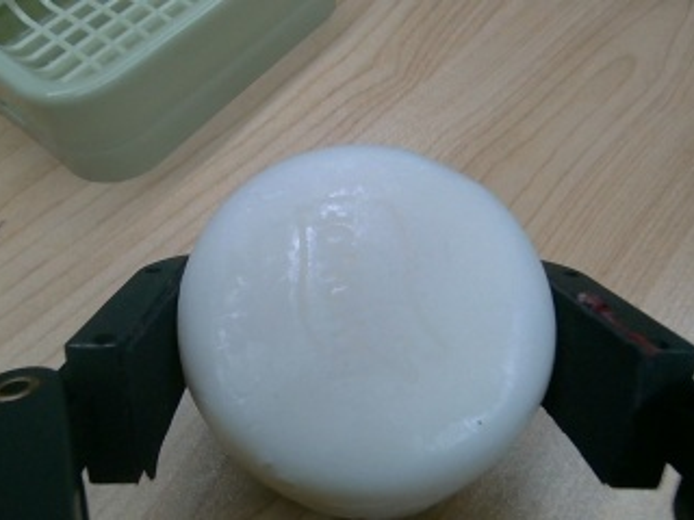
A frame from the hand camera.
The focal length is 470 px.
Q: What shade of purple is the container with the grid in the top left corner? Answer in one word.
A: Green
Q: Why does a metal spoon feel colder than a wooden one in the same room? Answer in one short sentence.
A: Metal conducts heat away from your hand faster than wood does.
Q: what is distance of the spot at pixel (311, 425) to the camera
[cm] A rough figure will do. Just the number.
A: 7
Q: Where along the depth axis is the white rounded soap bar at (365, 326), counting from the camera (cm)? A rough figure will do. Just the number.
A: 7
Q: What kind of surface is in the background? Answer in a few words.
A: A light wood-grain surface
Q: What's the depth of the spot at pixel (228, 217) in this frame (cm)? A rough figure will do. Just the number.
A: 8
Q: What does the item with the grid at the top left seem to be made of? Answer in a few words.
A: Molded plastic
